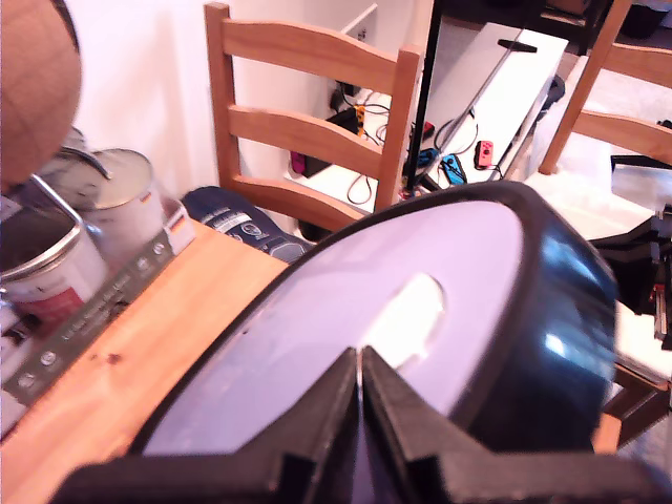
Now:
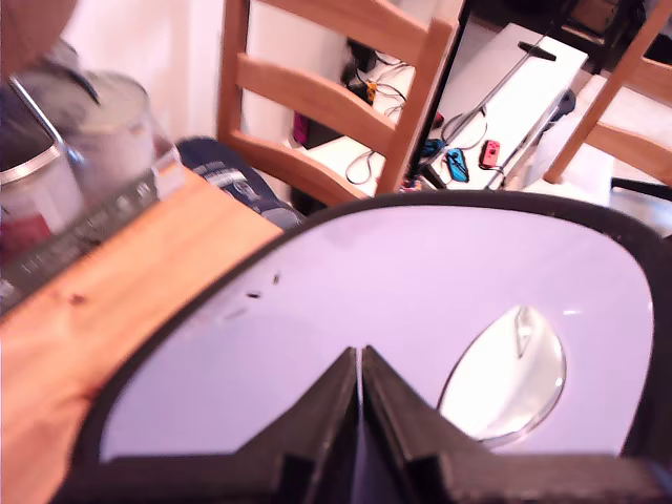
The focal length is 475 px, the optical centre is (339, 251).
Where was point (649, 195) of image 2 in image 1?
[652, 168]
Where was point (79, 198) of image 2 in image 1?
[103, 267]
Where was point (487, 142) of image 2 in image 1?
[480, 143]
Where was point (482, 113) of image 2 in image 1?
[471, 116]
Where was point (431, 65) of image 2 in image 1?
[405, 92]
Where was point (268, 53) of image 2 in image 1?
[256, 96]
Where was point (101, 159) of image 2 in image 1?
[117, 228]
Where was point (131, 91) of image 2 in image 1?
[136, 162]
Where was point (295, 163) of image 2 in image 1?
[295, 196]
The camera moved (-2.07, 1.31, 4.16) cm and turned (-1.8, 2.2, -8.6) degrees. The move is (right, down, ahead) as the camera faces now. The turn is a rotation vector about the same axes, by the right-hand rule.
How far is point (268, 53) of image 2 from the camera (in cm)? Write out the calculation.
In image 1: (256, 96)
Lens distortion: small
With the camera's turn undone = (256, 96) rotated by (1.8, -2.2, 8.6) degrees = (262, 66)
Disparity in y = 66 - 53 = 13 px
Pixels from centre = 66 - 251 = -185 px
Depth = (focal length * move down - pixels from centre * move ahead) / disparity = (475 * 1.31 - (-185) * 4.16) / 13 = (622.25 - (-769.6)) / 13 = 1391.85 / 13 = 107.1 cm
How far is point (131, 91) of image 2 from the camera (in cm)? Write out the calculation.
In image 1: (136, 162)
Lens distortion: small
With the camera's turn undone = (136, 162) rotated by (1.8, -2.2, 8.6) degrees = (130, 113)
Disparity in y = 113 - 91 = 22 px
Pixels from centre = 113 - 251 = -138 px
Depth = (focal length * move down - pixels from centre * move ahead) / disparity = (475 * 1.31 - (-138) * 4.16) / 22 = (622.25 - (-574.08)) / 22 = 1196.33 / 22 = 54.4 cm
